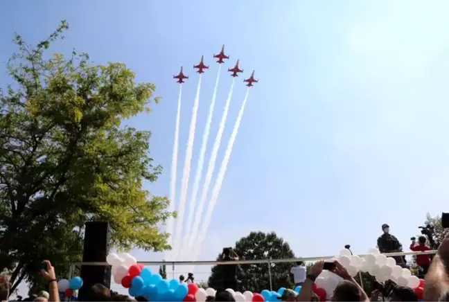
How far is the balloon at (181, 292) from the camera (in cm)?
813.3
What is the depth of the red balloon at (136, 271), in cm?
821.1
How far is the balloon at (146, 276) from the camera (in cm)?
815.6
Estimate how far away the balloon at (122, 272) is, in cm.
810.9
